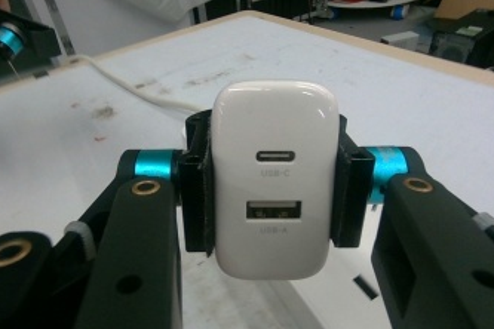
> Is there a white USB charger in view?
yes
